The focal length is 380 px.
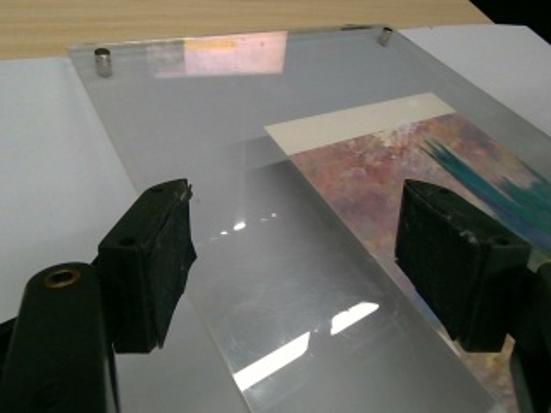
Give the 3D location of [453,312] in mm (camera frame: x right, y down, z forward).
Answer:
(39, 23, 81)

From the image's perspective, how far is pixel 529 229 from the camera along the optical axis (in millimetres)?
171

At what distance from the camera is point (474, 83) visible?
0.326m

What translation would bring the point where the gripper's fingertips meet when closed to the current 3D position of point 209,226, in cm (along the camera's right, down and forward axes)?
(-3.4, 1.4, 6.5)

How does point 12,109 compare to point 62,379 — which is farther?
point 12,109

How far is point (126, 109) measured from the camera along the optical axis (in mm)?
193

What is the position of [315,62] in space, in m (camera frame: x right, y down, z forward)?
(0.029, -0.102, 0.266)

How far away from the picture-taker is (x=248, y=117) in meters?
0.217

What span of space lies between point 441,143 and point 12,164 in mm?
210

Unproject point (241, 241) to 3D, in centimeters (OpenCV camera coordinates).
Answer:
(-1.6, 1.6, 17.4)

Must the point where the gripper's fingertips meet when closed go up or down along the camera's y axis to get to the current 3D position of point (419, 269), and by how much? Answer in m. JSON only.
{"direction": "down", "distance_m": 0.020}

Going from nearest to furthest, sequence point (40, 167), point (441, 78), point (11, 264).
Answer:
1. point (11, 264)
2. point (40, 167)
3. point (441, 78)

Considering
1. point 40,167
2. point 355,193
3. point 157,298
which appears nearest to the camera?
point 157,298

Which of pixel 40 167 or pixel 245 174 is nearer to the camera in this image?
pixel 40 167

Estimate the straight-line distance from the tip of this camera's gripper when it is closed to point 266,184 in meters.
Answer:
0.088

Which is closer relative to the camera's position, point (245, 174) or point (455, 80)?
point (245, 174)

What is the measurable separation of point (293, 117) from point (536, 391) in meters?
0.189

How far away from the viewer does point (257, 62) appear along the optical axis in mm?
247

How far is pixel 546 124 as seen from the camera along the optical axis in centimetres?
32.9

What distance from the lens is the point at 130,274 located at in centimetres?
6.7

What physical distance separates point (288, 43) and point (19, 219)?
205 millimetres

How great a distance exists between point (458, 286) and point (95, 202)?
145mm

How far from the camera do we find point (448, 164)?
19.2 cm

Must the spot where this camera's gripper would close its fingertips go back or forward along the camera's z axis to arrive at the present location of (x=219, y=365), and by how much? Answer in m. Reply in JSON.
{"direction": "forward", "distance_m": 0.035}

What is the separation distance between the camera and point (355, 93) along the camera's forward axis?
26.1 centimetres

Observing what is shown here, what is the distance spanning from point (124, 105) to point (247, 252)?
0.333 feet

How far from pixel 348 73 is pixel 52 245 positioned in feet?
0.720
